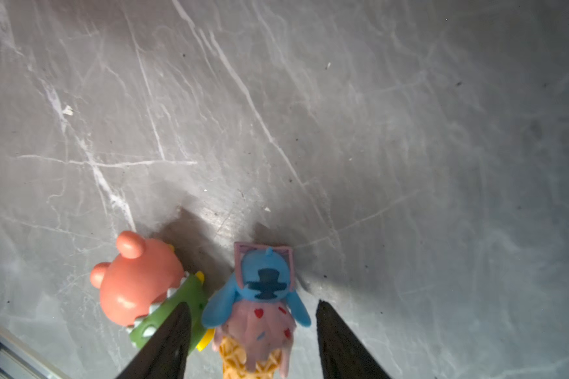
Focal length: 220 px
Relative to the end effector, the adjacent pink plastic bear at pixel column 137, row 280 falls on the left.
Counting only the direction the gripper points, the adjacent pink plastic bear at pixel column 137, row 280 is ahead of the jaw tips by 0.01m.
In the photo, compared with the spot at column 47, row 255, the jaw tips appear lower.
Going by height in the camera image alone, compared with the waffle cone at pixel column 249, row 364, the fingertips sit higher.
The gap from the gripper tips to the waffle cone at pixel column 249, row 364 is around 0.02m.
